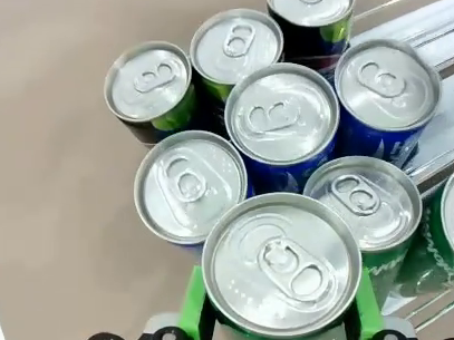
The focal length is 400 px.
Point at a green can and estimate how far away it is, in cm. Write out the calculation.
Position in the image: (280, 281)
Edges: (204, 247), (338, 323)
Span in the image = √((338 - 204)² + (323 - 247)²) = 154 px
True span ≈ 4.6 cm
Distance = focal length × true span / span in the image = 400 × 4.6 / 154 = 11.9 cm
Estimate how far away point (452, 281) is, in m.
0.17
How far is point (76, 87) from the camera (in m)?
0.37
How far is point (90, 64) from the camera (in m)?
0.38
